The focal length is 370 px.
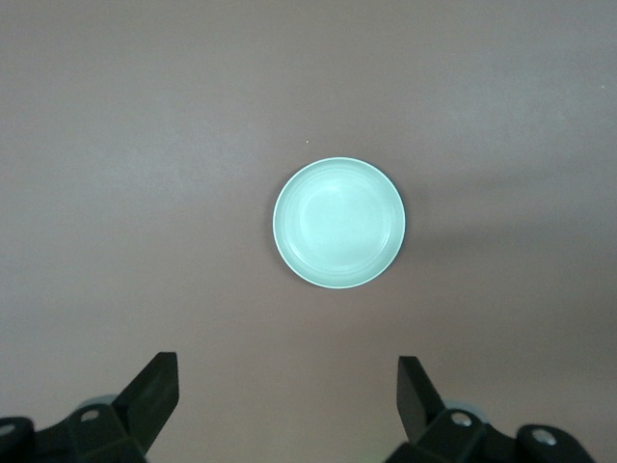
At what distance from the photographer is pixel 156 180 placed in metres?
0.532

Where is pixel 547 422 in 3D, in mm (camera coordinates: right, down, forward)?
(378, 297, 596)

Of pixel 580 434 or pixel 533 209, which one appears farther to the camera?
pixel 580 434

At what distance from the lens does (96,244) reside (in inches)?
21.70

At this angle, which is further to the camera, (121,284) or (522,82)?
(121,284)

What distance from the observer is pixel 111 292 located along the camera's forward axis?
1.843ft

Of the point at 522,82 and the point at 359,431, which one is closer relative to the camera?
the point at 522,82

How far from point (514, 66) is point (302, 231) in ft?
1.171

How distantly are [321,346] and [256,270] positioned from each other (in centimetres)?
15.1

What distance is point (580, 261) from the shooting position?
0.527 metres

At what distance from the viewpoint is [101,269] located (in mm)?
556

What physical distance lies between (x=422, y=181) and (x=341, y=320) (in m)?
0.232

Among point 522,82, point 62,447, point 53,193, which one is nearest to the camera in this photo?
point 62,447

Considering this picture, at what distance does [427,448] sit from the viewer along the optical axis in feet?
0.275

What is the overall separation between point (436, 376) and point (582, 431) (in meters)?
0.245

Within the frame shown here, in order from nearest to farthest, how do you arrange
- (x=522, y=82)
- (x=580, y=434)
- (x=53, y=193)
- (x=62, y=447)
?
(x=62, y=447) → (x=522, y=82) → (x=53, y=193) → (x=580, y=434)

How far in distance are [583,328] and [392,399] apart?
0.995ft

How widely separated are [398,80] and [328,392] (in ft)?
1.518

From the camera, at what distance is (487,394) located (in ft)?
1.849

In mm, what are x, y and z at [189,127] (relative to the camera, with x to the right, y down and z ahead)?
(-169, -151, 519)

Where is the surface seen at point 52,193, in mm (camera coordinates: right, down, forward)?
(-377, -63, 542)

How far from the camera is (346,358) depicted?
564 mm

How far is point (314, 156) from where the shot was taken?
52.1 centimetres
